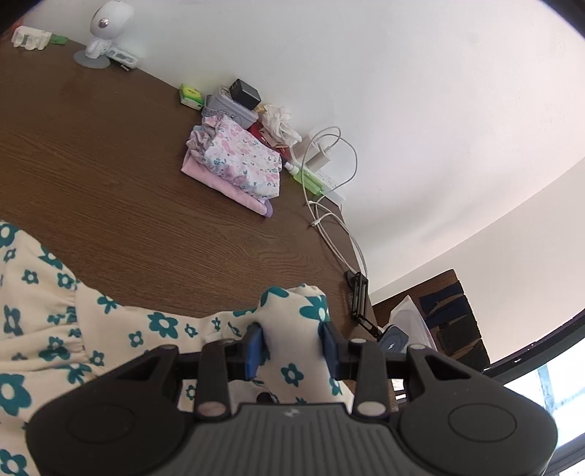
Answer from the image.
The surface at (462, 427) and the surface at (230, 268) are 32.1 centimetres apart.
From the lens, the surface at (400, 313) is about 83.1 centimetres away.
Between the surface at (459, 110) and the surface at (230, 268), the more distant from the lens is the surface at (459, 110).
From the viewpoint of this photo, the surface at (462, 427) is 4.6 centimetres away.
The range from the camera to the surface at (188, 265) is 29.4 centimetres.
